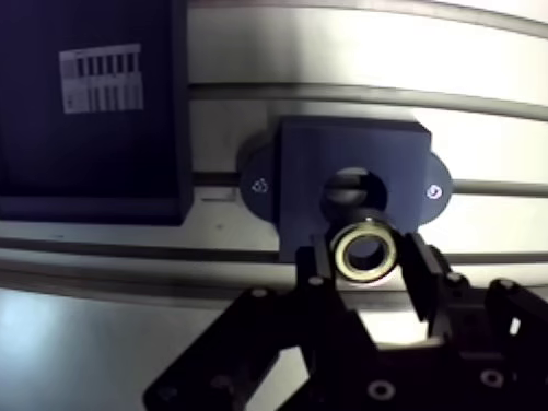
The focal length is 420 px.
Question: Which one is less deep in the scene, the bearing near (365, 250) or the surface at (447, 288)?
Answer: the surface at (447, 288)

